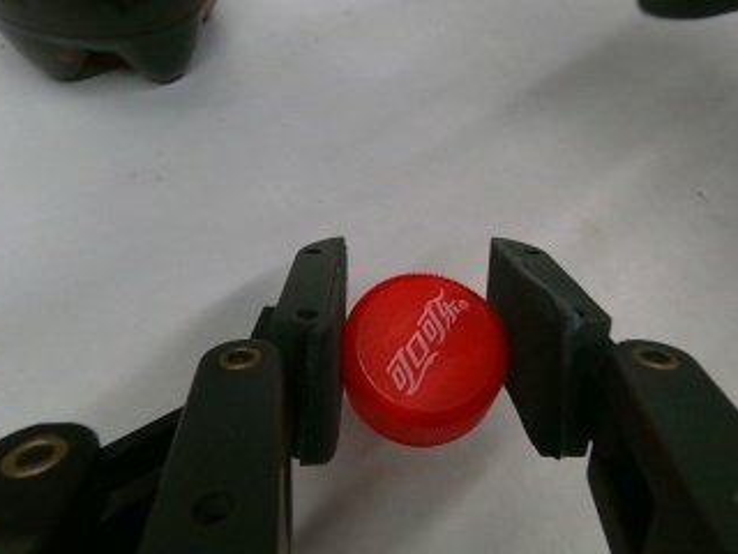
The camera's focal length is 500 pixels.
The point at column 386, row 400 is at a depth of 3 inches.
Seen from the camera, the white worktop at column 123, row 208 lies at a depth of 5 inches.
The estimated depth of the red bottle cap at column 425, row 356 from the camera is 3 inches.
